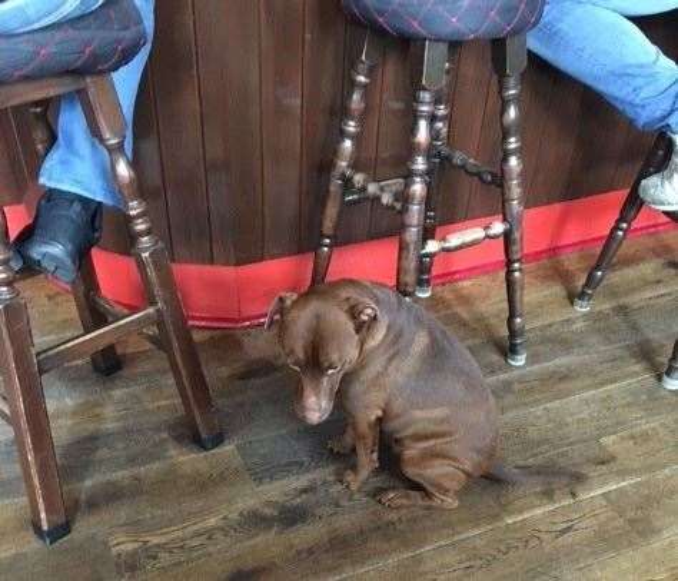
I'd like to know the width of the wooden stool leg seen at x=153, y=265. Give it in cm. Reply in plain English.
The breadth of the wooden stool leg seen at x=153, y=265 is about 5.2cm.
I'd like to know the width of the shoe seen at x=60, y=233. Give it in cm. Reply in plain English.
The breadth of the shoe seen at x=60, y=233 is about 10.6cm.
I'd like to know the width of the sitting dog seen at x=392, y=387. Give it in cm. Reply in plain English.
The breadth of the sitting dog seen at x=392, y=387 is about 28.9cm.
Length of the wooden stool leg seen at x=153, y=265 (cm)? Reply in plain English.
End to end, the wooden stool leg seen at x=153, y=265 spans about 67.6cm.
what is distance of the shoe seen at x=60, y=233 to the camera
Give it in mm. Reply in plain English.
Looking through the camera, the shoe seen at x=60, y=233 is about 1904mm away.
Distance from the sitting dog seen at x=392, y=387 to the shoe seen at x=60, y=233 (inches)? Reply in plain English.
Between the shoe seen at x=60, y=233 and the sitting dog seen at x=392, y=387, the distance is 24.7in.
